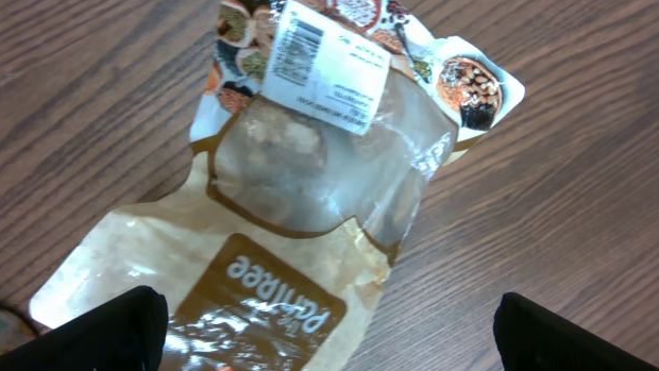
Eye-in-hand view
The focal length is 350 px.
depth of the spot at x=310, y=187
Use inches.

It's 7.3 inches away.

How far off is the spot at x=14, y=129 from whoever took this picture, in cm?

It's roughly 17.5 centimetres from the lens.

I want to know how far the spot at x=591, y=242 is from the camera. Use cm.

Maybe 23.3 centimetres.

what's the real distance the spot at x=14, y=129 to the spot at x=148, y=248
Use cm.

Around 10.9 centimetres, point to point.

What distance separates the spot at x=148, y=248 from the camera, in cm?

Roughly 14.1 centimetres from the viewpoint.

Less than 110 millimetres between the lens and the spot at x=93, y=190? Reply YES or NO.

NO.

